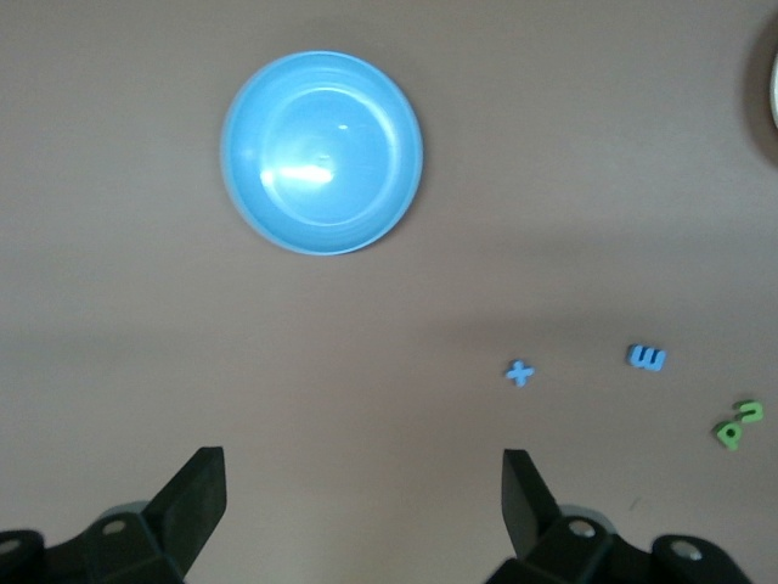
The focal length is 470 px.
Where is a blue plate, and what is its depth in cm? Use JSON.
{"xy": [322, 151], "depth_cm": 49.1}
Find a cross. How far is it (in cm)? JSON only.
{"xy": [519, 374], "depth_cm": 53.4}
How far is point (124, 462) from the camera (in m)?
0.562
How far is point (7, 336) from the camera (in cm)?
53.4
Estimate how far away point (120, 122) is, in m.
0.491
